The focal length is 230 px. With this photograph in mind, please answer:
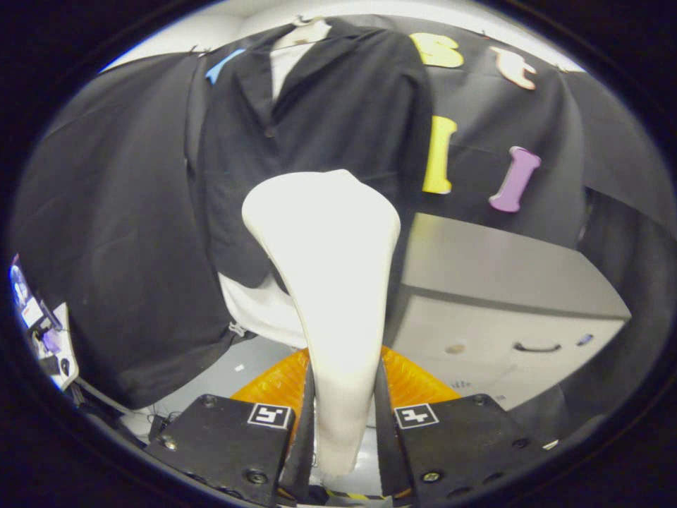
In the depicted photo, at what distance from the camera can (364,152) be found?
0.799 ft

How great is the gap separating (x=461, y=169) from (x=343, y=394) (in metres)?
0.735

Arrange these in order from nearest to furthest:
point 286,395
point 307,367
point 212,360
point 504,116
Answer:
point 286,395
point 307,367
point 504,116
point 212,360

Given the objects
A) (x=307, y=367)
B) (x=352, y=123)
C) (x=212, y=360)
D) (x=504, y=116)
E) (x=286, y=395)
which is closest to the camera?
(x=286, y=395)

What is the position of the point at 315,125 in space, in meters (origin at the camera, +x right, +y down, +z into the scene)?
(-0.029, -0.176, 0.228)

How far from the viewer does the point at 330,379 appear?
0.315 ft

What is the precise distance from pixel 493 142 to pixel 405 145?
548mm

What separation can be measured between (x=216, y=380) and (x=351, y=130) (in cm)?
136.2

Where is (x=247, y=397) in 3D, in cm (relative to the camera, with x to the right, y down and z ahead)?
(-4.0, 7.0, 7.2)

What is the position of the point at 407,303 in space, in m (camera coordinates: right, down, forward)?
(0.095, 0.078, 0.298)

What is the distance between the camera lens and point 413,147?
0.788 ft

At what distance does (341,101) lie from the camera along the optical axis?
0.207 m

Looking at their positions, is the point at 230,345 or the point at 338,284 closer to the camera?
the point at 338,284

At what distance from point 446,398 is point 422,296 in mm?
227

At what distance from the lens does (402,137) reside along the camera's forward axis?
23.2 centimetres

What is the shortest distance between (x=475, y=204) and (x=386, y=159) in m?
0.552

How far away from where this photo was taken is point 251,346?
115.7 cm

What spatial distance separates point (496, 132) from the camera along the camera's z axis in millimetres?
477

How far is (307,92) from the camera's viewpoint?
0.208m

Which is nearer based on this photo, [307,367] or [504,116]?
[307,367]

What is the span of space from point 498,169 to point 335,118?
2.058 ft

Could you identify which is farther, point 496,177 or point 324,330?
point 496,177

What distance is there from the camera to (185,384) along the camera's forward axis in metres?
0.826
